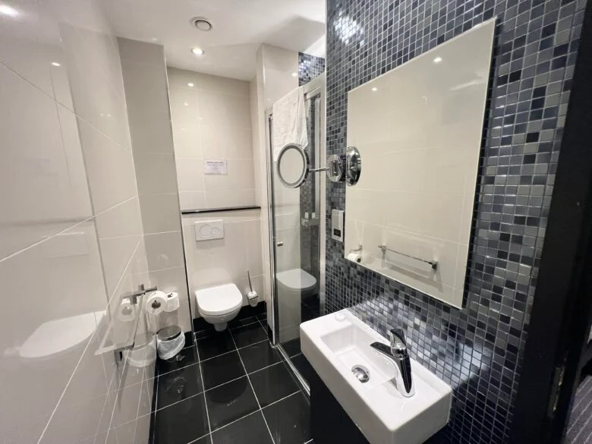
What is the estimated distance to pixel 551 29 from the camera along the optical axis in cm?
55

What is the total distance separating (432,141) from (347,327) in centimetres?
94

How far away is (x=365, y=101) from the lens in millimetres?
1087

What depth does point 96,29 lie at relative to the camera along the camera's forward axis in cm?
111

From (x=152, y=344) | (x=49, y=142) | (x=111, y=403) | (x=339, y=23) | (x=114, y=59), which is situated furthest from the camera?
(x=152, y=344)

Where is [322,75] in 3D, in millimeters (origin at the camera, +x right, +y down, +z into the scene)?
(153, -858, 1382)

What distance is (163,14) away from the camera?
139 centimetres

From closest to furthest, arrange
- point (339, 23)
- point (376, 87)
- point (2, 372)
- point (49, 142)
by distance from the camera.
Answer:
point (2, 372)
point (49, 142)
point (376, 87)
point (339, 23)

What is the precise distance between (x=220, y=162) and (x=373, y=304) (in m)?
1.89

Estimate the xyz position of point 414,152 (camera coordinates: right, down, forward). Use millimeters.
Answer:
(451, -264, 901)

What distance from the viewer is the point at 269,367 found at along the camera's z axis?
1.93 m

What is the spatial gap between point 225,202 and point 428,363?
2.04 metres

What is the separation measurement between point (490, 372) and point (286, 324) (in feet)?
5.27

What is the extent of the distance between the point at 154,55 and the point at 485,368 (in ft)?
8.23

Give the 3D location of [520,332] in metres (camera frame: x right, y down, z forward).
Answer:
(0.61, 0.30, 0.64)

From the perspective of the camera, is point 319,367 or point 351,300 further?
point 351,300

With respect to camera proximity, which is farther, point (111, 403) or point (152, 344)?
point (152, 344)

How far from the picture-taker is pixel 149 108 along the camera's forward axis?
69.2 inches

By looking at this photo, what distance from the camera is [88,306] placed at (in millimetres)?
652

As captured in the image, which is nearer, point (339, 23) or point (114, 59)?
point (339, 23)

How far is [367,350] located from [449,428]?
376mm

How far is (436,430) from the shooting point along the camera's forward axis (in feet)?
2.72

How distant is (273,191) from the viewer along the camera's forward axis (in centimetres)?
197
